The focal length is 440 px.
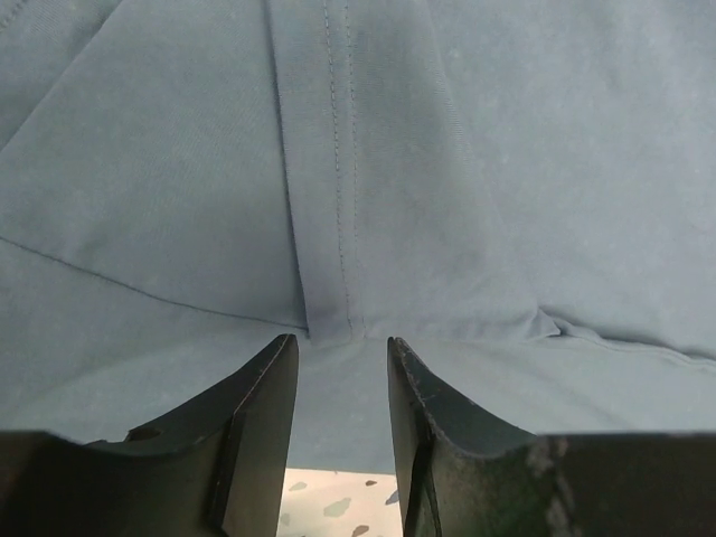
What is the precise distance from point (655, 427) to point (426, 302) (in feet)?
0.72

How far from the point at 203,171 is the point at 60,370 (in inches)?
3.59

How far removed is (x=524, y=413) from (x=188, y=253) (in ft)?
0.66

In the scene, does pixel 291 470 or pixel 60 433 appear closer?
pixel 60 433

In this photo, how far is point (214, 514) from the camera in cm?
6.4

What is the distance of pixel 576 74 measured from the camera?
0.602 ft

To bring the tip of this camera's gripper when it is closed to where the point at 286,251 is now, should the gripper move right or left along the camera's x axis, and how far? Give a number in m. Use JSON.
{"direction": "left", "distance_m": 0.022}

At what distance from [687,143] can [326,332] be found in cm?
20.2

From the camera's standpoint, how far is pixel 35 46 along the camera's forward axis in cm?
12.5

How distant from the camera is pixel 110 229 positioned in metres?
0.15

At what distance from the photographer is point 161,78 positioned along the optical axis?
138 mm

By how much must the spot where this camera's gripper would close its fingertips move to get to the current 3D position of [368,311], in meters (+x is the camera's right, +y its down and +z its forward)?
(0.010, -0.007, 0.044)

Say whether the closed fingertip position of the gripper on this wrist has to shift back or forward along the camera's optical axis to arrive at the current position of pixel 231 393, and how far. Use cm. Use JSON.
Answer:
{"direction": "back", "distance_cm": 5.5}

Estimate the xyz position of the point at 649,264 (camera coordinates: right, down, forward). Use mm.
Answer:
(157, -4, 238)

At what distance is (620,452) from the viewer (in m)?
0.03

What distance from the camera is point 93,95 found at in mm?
134

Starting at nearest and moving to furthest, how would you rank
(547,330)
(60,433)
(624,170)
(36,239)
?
(36,239)
(60,433)
(624,170)
(547,330)

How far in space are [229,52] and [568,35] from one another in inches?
5.30

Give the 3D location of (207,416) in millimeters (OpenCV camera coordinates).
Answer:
(-29, 27, 81)

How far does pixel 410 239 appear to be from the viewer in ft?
0.61

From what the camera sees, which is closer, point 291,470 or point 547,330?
point 291,470

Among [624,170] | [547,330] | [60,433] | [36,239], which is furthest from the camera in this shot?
[547,330]

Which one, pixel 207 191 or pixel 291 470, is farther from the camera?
pixel 291 470

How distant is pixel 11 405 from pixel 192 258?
8.5cm

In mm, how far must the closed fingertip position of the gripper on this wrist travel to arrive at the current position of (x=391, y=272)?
51

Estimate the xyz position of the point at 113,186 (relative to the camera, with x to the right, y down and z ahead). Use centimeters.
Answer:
(-8.4, -2.9, 14.4)

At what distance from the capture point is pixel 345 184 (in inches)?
6.63
